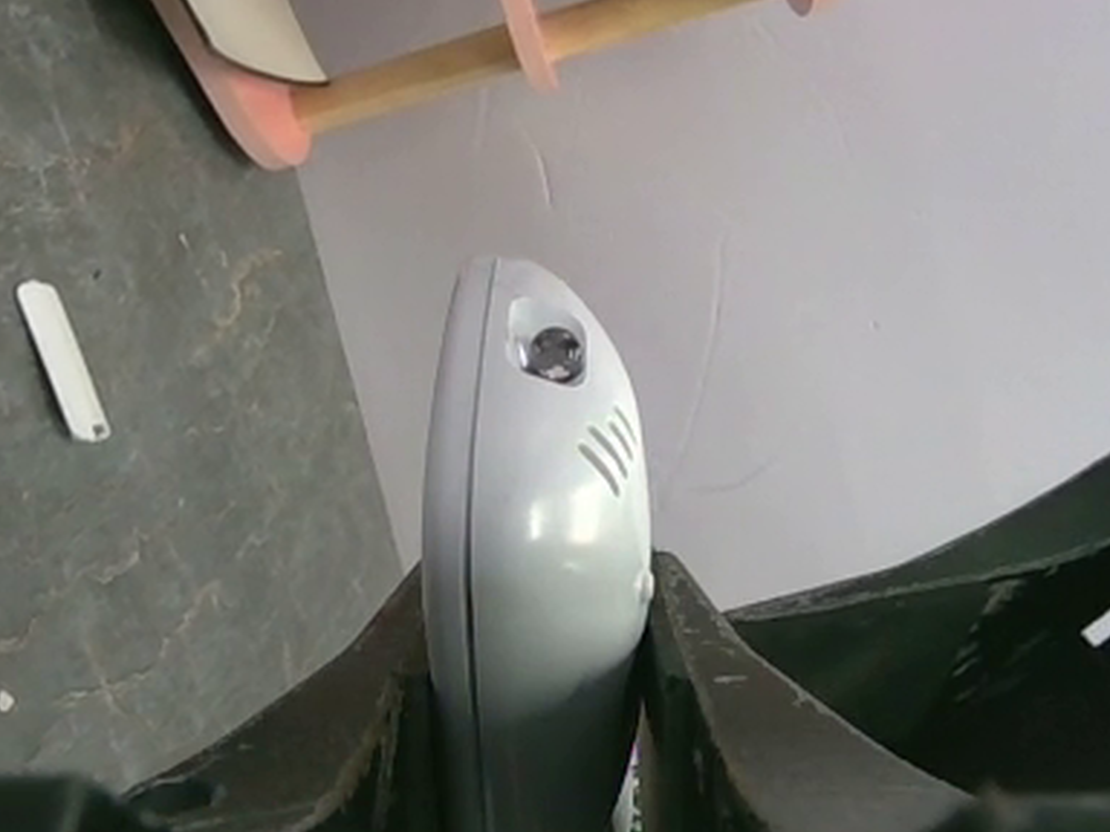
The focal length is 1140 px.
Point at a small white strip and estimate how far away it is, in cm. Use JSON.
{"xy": [44, 319], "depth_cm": 41.2}
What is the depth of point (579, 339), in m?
0.104
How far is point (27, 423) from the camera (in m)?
0.388
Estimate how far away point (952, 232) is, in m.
0.792
